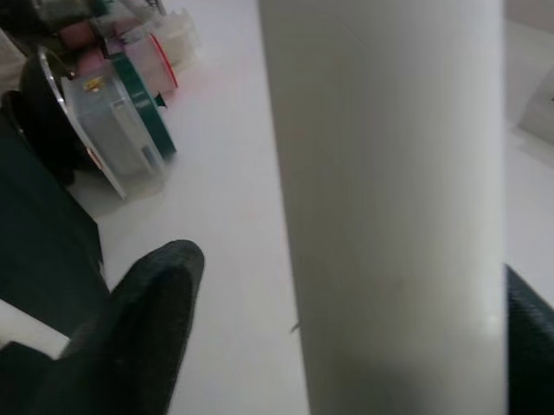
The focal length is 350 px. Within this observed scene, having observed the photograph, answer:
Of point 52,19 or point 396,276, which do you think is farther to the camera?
point 52,19

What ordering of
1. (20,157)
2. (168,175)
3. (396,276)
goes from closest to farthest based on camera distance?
(396,276), (20,157), (168,175)

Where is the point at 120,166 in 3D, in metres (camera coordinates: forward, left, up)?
(0.929, 0.431, 0.116)

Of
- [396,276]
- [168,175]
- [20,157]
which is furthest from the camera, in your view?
[168,175]

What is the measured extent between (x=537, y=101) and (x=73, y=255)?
122.5 cm

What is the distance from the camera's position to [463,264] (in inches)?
2.38

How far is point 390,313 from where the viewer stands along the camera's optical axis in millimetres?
60

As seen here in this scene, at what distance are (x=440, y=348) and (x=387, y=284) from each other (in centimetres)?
1.5

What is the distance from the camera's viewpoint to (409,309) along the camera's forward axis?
6.0 cm

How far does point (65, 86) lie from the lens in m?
0.83

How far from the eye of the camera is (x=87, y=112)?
822 mm

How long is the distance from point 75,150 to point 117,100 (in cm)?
16.0

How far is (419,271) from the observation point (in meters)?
0.06

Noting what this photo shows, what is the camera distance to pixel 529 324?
6.0 cm

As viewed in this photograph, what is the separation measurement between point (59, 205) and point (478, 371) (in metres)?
0.91

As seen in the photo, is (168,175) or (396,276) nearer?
(396,276)

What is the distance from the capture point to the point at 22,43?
2.585ft

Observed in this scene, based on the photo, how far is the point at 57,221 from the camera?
782mm

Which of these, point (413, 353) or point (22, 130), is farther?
point (22, 130)

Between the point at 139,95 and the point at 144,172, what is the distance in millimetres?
208

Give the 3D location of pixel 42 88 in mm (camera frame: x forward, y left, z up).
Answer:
(783, 544, 277)

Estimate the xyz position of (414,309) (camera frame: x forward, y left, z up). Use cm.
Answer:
(6.0, -2.3, -1.7)
